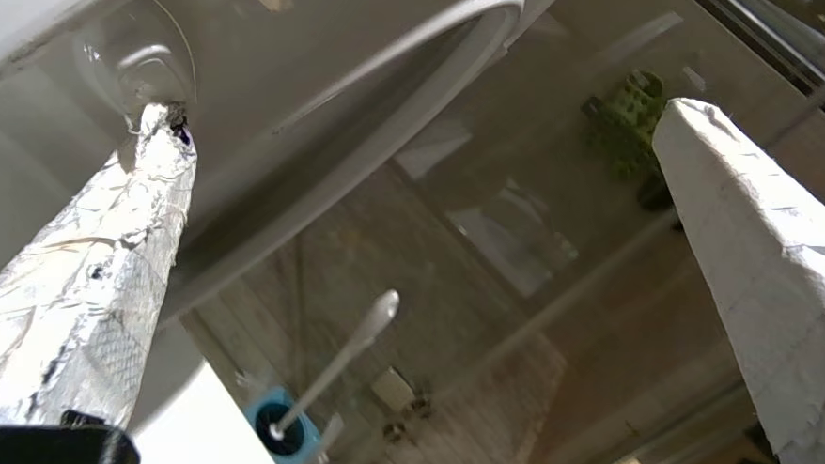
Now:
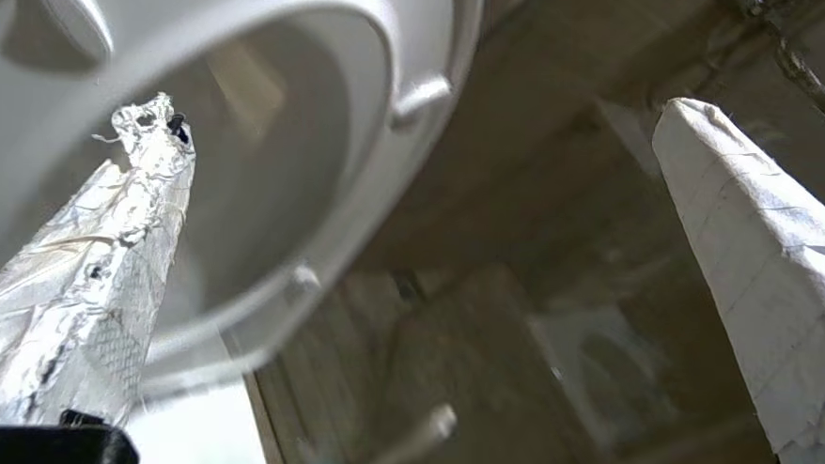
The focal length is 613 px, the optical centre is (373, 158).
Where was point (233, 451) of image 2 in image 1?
[192, 400]
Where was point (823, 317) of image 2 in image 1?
on the gripper
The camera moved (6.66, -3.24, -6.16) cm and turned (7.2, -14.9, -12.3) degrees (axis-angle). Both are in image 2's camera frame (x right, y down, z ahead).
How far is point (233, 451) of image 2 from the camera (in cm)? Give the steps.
In image 1: (192, 400)
Lens distortion: small
Without the rotation = (192, 400) rotated by (-7.2, 14.9, 12.3) degrees = (295, 450)
Disparity in x = 295 - 233 = 62 px
Pixels from centre = 295 - 373 = -78 px
Depth = (focal length × move right - pixels from centre × move ahead) / disparity = (613 × 6.66 - (-78) × (-6.16)) / 62 = (4082.58 - 480.48) / 62 = 3602.1 / 62 = 58.1 cm
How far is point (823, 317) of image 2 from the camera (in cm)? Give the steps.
In image 1: it moves with the camera, so can't triangulate
Estimated depth ≈ 8.0 cm
